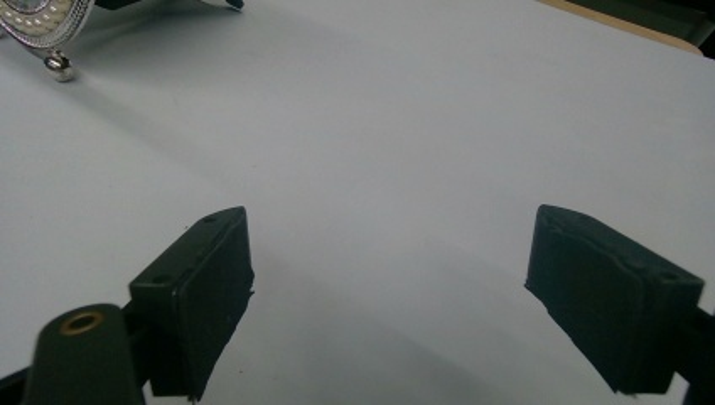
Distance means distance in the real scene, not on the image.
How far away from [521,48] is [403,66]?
0.366 ft

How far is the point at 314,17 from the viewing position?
0.26 meters

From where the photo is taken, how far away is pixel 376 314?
0.13m

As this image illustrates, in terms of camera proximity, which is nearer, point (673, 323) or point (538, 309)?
point (673, 323)

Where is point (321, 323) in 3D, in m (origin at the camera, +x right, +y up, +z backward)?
(-0.012, -0.041, -0.125)

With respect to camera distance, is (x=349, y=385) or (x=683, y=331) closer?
(x=683, y=331)

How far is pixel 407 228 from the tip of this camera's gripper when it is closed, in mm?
46

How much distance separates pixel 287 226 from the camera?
14.8cm

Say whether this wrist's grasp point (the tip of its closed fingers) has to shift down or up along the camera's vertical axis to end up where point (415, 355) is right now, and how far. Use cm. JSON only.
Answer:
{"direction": "down", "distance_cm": 4.5}

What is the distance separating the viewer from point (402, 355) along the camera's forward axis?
123mm

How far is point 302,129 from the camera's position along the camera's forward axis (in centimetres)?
18.5

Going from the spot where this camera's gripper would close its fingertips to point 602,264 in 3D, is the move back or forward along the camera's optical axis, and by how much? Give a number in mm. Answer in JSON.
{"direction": "back", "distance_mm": 41}

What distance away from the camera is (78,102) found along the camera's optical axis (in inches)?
6.90

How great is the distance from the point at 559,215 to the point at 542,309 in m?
0.07

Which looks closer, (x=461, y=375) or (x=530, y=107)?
(x=461, y=375)

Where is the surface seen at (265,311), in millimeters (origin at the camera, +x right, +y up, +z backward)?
(-31, -37, -125)

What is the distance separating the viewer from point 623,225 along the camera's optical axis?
176 mm

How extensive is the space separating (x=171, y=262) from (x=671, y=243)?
0.701ft

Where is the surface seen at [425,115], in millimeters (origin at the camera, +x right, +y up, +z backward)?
(39, 49, -208)

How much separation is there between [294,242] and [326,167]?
43mm

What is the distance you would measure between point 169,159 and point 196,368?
11.9cm

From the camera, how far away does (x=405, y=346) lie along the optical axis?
0.409 feet

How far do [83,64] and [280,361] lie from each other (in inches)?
7.46

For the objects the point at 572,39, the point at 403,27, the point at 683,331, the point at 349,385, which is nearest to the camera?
the point at 683,331

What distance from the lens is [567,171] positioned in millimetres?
197

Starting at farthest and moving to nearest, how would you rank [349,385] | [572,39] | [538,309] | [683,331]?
1. [572,39]
2. [538,309]
3. [349,385]
4. [683,331]

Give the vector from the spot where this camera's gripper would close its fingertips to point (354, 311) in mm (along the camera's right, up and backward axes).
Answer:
(-9, -32, -17)
